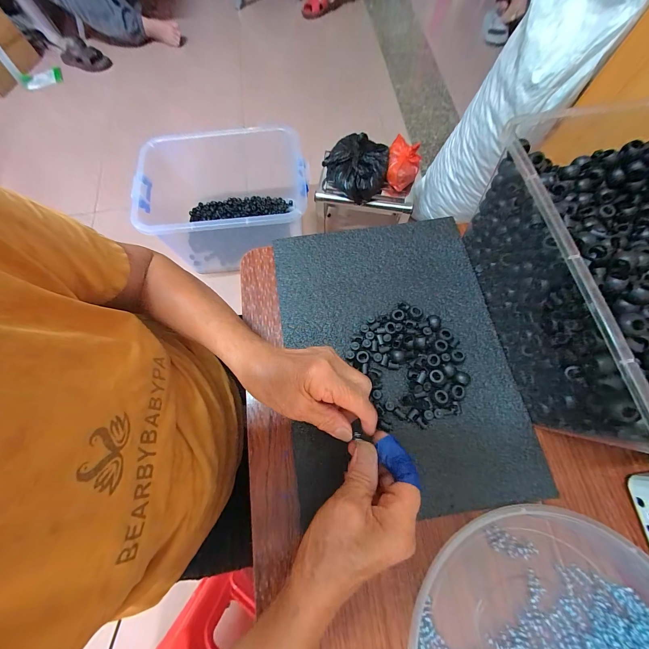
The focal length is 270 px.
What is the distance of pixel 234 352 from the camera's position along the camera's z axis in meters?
0.24

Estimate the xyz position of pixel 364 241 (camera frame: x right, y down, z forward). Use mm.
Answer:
(53, -110, 363)

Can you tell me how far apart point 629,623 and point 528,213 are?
1.187 feet

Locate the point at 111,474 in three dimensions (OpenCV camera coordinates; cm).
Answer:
(-16.3, 11.5, 20.9)

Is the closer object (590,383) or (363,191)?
(590,383)

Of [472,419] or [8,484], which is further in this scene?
[472,419]

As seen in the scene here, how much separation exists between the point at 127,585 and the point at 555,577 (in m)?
0.37

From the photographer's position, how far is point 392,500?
0.20m

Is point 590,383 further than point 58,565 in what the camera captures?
Yes

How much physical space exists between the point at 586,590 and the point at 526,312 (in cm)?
25.3

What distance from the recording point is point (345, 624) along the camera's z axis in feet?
0.81

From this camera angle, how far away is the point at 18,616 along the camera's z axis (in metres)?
0.15

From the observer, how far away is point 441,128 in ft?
3.91

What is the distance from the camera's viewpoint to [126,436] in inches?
8.85

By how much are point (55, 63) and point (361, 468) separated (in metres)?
2.36

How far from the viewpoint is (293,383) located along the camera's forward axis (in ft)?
0.71

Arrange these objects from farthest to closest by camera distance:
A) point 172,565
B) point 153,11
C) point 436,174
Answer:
1. point 153,11
2. point 436,174
3. point 172,565

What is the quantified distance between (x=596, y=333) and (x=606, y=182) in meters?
0.21

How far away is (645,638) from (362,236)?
456 millimetres

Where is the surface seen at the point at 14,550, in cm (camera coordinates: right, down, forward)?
(-17.1, 12.5, 15.1)

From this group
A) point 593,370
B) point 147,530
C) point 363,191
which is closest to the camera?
point 593,370

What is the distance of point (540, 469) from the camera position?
26.9cm

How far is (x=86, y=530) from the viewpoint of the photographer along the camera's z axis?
18.6 centimetres
